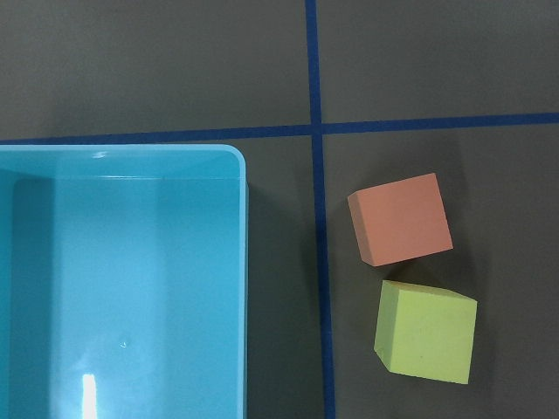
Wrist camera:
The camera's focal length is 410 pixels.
[request] Which has more distance from the camera: the point at [293, 92] or the point at [402, 253]?
[reply] the point at [293, 92]
[request] Now find how far the point at [293, 92] is from the point at [24, 94]. Report lengths in cm.
[reply] ~25.8cm
[request] Tell me how far it is between the point at [402, 46] and the point at [402, 253]. Report lengths in cm.
[reply] ~19.8cm
[request] What's the distance to the point at [55, 250] from the camera position? Report lengths in cm.
[reply] ~37.9cm
[request] What distance separates the point at [402, 46] from the camera? Report lengths in cm.
[reply] ~37.9cm
[request] Along the viewing direction, how far away is the point at [24, 94]? Report lengths in cm.
[reply] ~38.9cm
[request] From this vantage point, how far off is the point at [519, 168]? Report lengths in cm.
[reply] ~37.2cm
